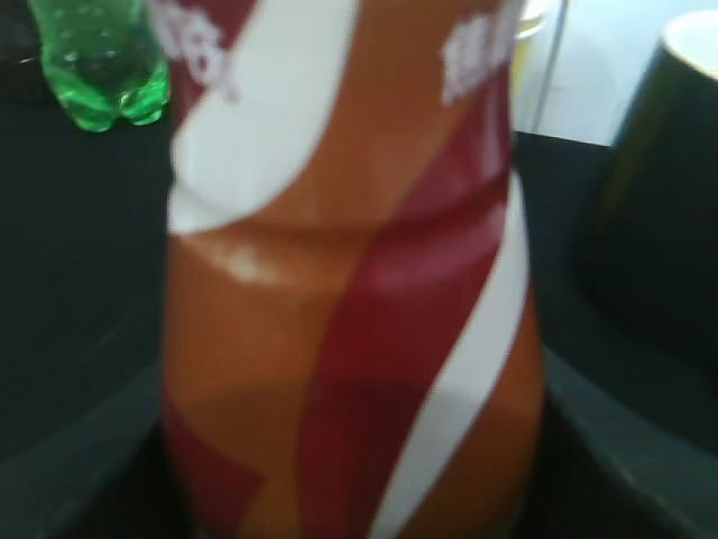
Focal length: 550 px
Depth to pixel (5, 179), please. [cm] 31.6 cm
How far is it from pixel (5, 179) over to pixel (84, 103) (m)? 0.066 m
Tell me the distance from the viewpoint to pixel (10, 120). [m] 0.367 m
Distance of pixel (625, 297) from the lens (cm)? 22.6 cm
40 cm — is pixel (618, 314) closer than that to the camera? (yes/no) yes
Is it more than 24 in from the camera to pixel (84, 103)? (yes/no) no
